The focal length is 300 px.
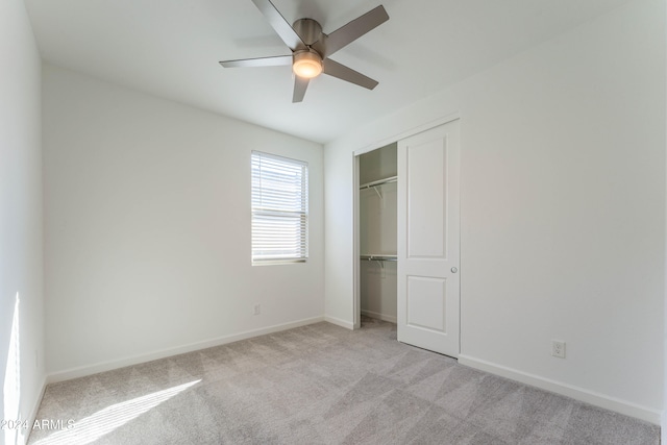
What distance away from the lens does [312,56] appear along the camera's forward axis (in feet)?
6.68

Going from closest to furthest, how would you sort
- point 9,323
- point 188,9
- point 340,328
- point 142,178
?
1. point 9,323
2. point 188,9
3. point 142,178
4. point 340,328

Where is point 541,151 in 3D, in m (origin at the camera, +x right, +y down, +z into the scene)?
(1.60, -0.54, 2.33)

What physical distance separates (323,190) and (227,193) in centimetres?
145

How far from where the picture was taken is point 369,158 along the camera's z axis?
15.9ft

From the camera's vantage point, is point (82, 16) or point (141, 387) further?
point (141, 387)

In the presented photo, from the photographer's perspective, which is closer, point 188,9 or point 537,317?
point 188,9

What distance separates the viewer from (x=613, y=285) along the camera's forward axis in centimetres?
200

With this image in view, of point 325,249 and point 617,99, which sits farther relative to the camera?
point 325,249

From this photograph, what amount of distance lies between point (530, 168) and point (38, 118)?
152 inches

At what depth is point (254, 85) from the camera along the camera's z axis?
9.41ft

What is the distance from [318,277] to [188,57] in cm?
302

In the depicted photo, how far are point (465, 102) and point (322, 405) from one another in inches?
110

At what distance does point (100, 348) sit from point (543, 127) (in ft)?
13.5

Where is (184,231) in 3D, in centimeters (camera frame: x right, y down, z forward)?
(-157, 10, 321)

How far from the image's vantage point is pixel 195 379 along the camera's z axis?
8.28 feet

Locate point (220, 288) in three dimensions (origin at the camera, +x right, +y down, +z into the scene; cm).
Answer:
(-128, 74, 345)

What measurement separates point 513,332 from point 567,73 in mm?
2009

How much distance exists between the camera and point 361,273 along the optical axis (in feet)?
16.2

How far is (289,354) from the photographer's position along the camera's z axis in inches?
121

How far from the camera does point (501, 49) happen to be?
2.38 metres

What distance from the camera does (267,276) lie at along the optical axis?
385 centimetres

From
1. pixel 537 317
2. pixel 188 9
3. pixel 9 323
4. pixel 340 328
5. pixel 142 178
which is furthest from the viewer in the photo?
pixel 340 328
